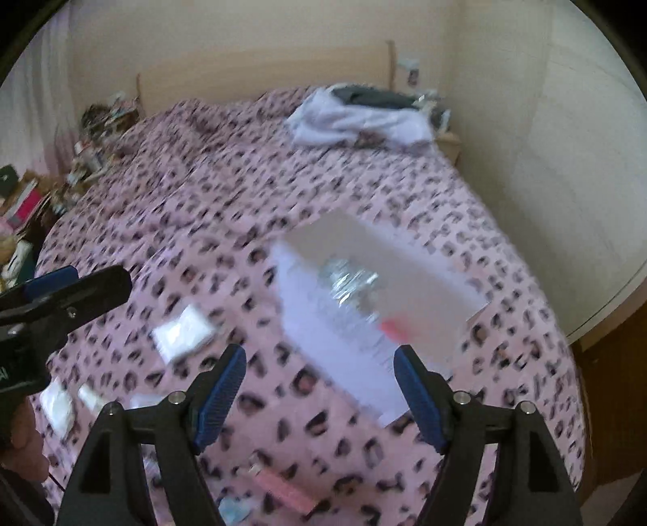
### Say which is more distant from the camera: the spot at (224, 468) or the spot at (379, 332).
the spot at (224, 468)

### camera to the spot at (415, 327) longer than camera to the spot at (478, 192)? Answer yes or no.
no

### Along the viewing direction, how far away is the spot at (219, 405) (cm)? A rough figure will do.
8 cm

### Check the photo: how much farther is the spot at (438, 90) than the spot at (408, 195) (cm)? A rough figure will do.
62 cm

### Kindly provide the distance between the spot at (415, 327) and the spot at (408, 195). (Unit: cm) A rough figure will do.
51 cm

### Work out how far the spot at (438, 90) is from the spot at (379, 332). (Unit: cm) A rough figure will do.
189 cm

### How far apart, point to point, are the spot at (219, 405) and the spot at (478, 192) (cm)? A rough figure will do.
159 cm

